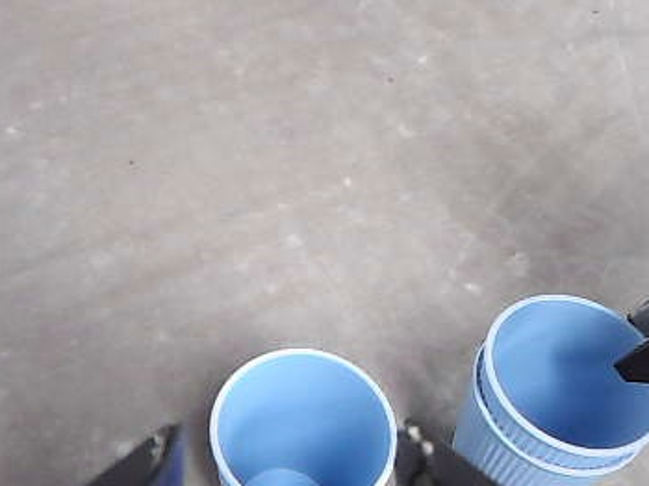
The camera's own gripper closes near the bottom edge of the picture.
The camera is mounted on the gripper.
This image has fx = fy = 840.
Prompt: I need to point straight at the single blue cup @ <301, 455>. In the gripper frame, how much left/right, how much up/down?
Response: Right by 0.4 centimeters / down by 18.0 centimeters.

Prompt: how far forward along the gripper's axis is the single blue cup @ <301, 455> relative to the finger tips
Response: Approx. 29.2 centimeters.

